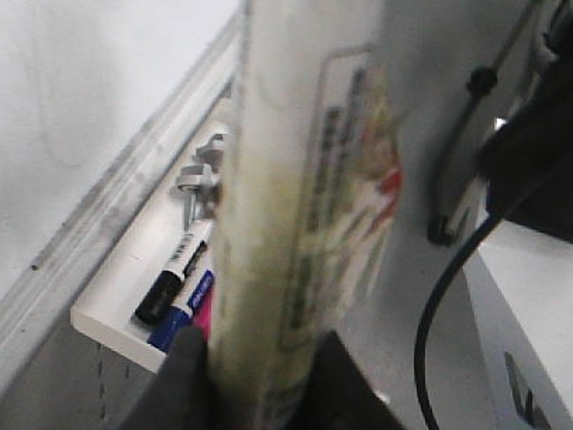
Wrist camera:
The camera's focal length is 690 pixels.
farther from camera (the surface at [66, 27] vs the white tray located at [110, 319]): the white tray located at [110, 319]
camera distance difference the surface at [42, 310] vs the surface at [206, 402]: 13.7 cm
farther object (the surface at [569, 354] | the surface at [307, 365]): the surface at [569, 354]
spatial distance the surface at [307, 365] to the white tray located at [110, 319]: 33.1 cm
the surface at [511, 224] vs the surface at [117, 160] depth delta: 16.1 cm
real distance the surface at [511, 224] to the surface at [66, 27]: 28.9 cm
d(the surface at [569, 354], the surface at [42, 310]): 31.0 cm
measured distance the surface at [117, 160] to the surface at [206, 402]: 18.9 cm
